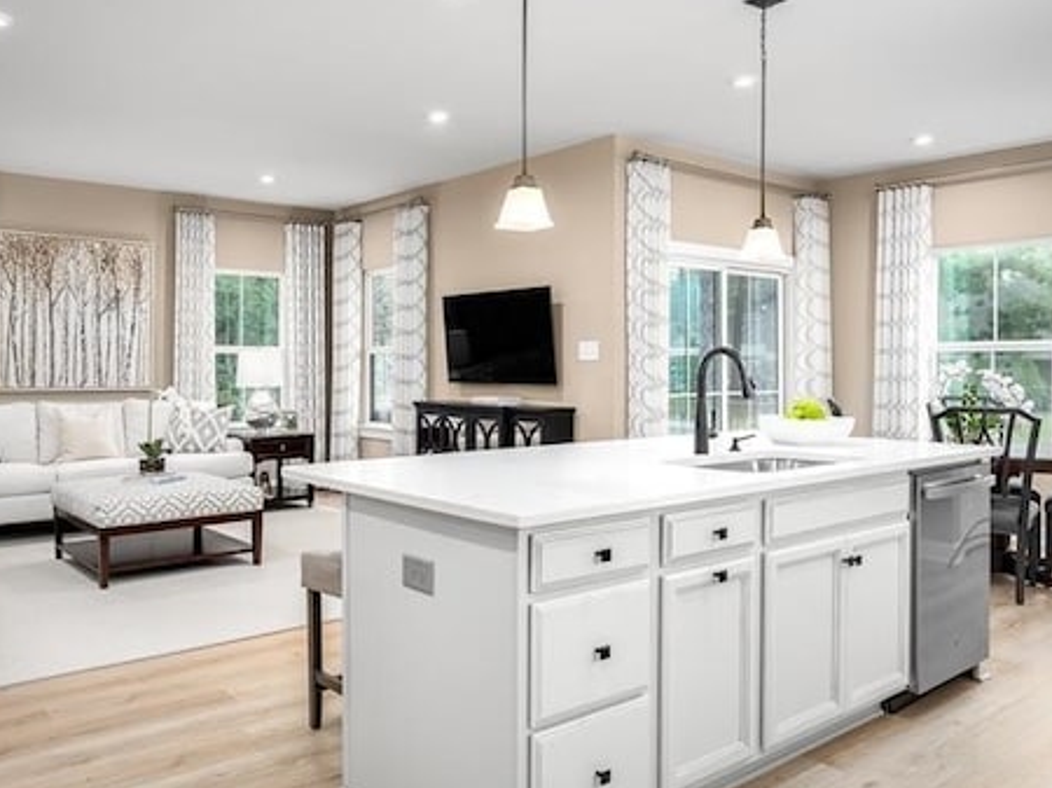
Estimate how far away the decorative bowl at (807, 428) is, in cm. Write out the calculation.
Edge pixels: (759, 429), (854, 430)
Real size ≈ 35.5 cm
Apparent size = sqrt((854 - 759)^2 + (430 - 429)^2) = 95 px
Focal length ≈ 920 px
Depth = focal length * real size / apparent size = 920 * 35.5 / 95 = 343.8 cm
